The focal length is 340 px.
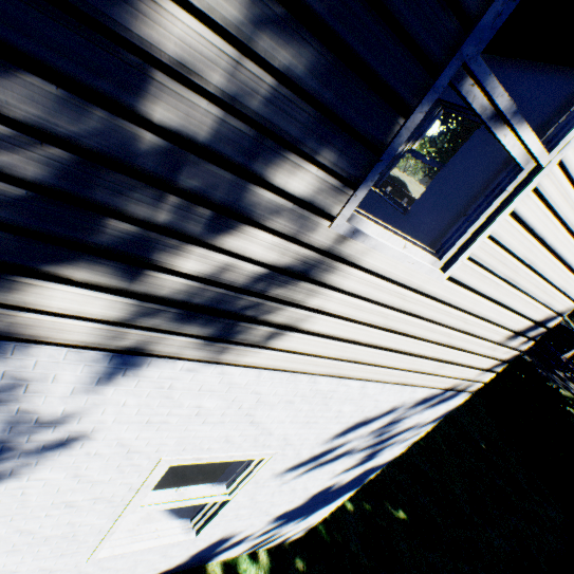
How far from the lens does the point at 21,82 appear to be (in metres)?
0.85

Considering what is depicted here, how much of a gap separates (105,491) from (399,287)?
93.2 inches

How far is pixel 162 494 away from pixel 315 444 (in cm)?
277

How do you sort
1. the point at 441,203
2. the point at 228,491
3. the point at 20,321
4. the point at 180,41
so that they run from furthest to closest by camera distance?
the point at 441,203, the point at 228,491, the point at 20,321, the point at 180,41

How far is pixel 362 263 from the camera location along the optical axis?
1.79 metres

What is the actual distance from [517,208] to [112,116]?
2109 mm

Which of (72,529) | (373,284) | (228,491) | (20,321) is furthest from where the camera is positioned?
(228,491)

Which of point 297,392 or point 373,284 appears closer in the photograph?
point 373,284

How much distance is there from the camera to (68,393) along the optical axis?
1.62 metres

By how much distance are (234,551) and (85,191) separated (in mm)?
4916

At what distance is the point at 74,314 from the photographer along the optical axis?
4.45 ft

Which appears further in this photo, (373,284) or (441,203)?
(441,203)

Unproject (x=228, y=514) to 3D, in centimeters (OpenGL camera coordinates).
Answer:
(-59, -227, -347)

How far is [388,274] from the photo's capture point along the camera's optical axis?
1.93 m

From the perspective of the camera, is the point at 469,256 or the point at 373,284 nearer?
the point at 373,284

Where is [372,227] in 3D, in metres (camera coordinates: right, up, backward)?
(0.43, 0.30, -1.71)

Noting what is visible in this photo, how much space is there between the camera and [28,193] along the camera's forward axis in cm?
102

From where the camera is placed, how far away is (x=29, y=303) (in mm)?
1256

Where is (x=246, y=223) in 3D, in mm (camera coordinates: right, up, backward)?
(-166, 262, -1378)

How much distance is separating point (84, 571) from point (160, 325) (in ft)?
9.98

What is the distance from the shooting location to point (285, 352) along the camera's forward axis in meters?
2.05

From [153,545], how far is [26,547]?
3.84ft

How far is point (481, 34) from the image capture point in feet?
3.97
